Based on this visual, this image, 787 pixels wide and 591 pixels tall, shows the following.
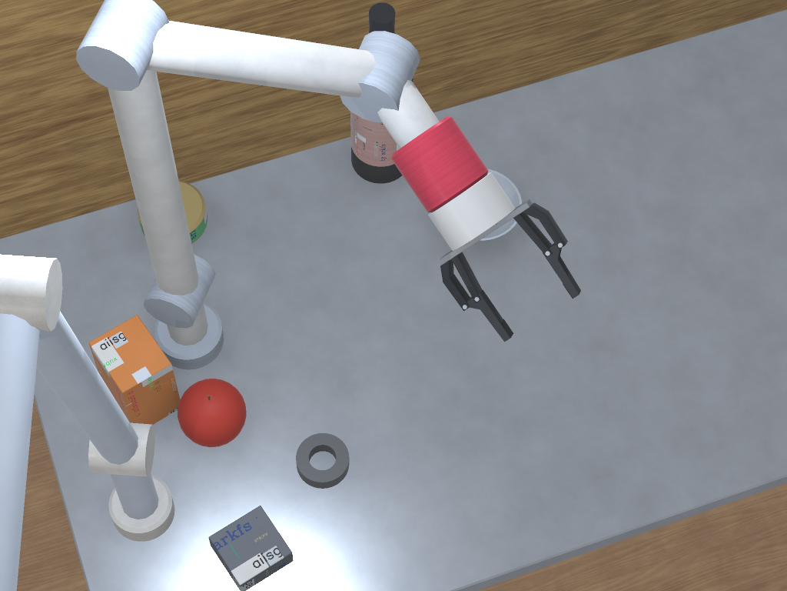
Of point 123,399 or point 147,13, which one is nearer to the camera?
point 147,13

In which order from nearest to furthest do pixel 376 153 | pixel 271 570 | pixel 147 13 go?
pixel 147 13, pixel 271 570, pixel 376 153

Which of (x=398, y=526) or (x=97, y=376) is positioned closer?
(x=97, y=376)

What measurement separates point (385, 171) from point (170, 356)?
36.8 cm

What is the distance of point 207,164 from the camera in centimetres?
247.0

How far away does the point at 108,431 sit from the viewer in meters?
1.577

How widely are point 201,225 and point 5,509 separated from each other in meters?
0.880

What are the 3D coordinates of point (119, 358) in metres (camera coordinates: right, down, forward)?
(-0.310, 0.071, 1.851)

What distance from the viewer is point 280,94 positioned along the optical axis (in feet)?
7.816

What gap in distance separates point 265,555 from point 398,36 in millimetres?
607

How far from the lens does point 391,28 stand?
1.869 meters

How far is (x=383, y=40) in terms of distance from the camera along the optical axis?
1.613 metres

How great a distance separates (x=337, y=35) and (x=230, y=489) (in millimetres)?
726

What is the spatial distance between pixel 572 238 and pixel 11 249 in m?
0.706

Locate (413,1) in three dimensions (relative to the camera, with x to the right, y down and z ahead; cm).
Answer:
(2.8, -41.4, 230.2)

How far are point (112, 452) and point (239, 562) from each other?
0.841 ft

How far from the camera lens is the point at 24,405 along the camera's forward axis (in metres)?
1.216

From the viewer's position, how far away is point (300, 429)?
76.41 inches

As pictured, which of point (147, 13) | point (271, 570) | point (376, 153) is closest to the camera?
point (147, 13)

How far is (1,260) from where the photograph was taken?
122.0 centimetres

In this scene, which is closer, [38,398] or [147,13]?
[147,13]

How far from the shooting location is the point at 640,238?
2.073 metres

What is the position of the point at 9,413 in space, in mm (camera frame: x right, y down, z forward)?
(-283, 87, 1207)
